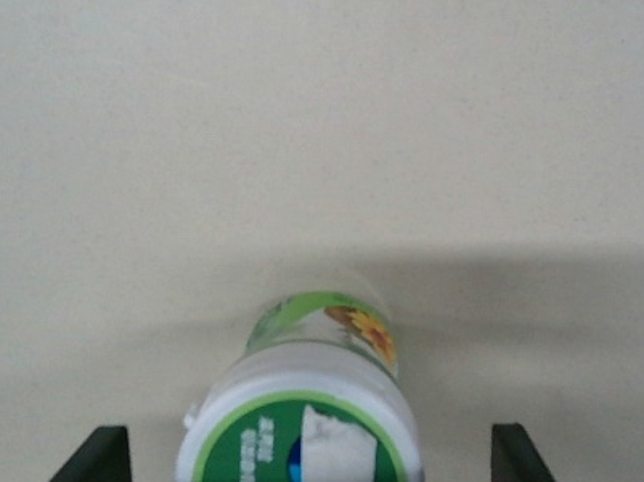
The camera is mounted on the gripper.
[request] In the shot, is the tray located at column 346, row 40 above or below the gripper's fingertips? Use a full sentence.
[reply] The tray located at column 346, row 40 appears above the gripper's fingertips in the shot.
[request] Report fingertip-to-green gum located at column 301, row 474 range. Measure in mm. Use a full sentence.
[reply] Distance from the claw tips to the green gum located at column 301, row 474 is estimated at 24 millimeters.
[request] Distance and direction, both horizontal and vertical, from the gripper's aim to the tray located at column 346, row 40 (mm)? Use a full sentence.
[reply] Along its own axes, the gripper should go toward the tray located at column 346, row 40 by 7 millimeters to the right and 104 millimeters up.
